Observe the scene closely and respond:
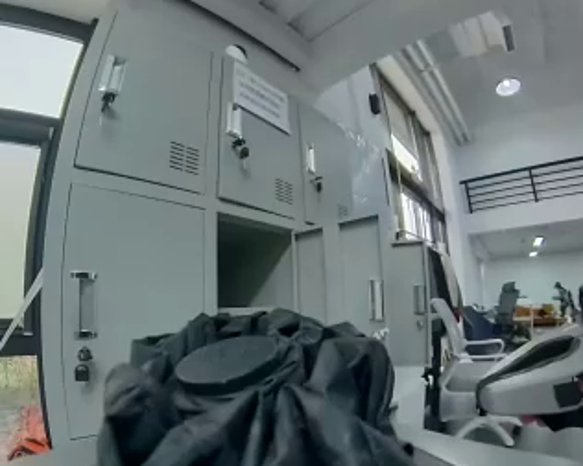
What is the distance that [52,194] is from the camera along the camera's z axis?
0.358 meters

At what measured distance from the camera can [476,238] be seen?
17.789 feet

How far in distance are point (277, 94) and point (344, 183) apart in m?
0.384

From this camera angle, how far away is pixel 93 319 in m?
0.360

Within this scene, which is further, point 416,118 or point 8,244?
point 416,118

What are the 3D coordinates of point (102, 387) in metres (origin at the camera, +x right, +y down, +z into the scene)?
(-0.300, 0.234, 0.335)

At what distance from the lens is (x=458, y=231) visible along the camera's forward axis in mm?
5229

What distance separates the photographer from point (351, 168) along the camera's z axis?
1.131m

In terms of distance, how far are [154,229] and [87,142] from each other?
0.196 metres

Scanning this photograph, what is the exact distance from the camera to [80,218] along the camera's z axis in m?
0.384

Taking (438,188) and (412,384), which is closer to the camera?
(412,384)

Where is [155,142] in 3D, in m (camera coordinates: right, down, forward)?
(-0.261, -0.187, 0.516)

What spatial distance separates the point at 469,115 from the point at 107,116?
6531 millimetres

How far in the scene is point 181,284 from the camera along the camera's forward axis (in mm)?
493

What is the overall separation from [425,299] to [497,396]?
2.424 ft

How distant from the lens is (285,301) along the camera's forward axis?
766mm

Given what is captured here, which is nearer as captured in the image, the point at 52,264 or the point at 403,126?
the point at 52,264

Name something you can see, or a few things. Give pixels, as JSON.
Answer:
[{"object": "folded black umbrella", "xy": [249, 452]}]
